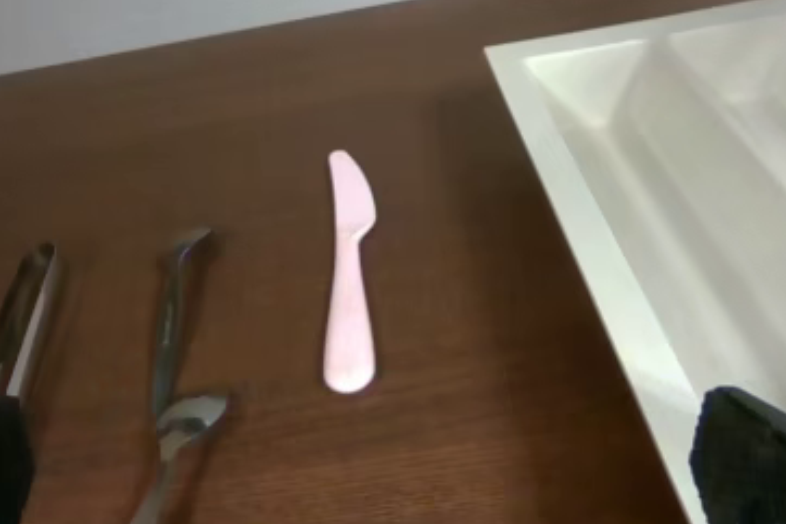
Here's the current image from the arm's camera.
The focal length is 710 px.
<question>Suppose a gust pushed the white plastic utensil located at (x=348, y=370) leftward in the camera's view. Would that bring it nearer to the thin metal utensil located at (x=174, y=290) side to side?</question>
<answer>Yes.</answer>
<question>Of the left or right border of the picture, which does the thin metal utensil located at (x=174, y=290) sit away from?</question>
<answer>Right.</answer>
<question>With scissors working down from the picture's top, which of the thin metal utensil located at (x=174, y=290) or the white plastic utensil located at (x=348, y=370) do they reach first?</question>
<answer>The thin metal utensil.</answer>
<question>If this picture were rotated 90 degrees counterclockwise, which of the thin metal utensil located at (x=174, y=290) or the white plastic utensil located at (x=348, y=370) would be further left?</question>
<answer>The thin metal utensil.</answer>
